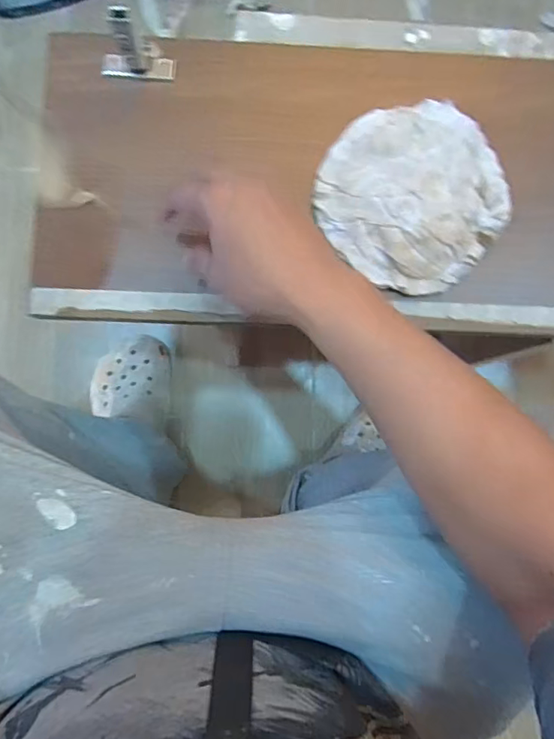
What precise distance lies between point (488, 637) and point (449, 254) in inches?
11.77

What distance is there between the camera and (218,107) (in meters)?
0.49

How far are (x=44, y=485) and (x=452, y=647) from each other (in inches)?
11.60

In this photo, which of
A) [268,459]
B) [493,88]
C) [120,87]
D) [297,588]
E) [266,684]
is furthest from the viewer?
[268,459]

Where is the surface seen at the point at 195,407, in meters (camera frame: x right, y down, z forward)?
(-0.128, 0.059, 0.788)

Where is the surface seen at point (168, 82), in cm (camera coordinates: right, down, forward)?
(-10.1, -26.7, 46.9)

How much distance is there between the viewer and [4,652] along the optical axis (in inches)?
12.82

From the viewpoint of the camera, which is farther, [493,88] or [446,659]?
[493,88]

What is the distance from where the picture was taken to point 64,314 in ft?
1.47

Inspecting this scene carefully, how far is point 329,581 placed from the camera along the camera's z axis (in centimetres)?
34.3

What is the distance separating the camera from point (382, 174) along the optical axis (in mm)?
455

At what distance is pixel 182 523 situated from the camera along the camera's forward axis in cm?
35.5

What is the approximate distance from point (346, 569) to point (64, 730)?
189mm

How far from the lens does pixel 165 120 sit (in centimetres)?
47.2

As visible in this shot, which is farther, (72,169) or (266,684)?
(72,169)

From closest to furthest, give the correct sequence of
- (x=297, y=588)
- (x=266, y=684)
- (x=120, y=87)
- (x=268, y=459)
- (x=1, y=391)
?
(x=266, y=684)
(x=297, y=588)
(x=1, y=391)
(x=120, y=87)
(x=268, y=459)

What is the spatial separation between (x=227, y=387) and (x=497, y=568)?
55.2cm

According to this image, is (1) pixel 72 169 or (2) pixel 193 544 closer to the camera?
(2) pixel 193 544

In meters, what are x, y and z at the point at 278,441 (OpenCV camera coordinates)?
(0.003, 0.113, 0.785)

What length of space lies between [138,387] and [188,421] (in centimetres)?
10.1

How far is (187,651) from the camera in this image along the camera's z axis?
331 millimetres

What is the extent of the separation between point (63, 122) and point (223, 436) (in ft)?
1.57

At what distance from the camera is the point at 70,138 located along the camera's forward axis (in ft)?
1.50
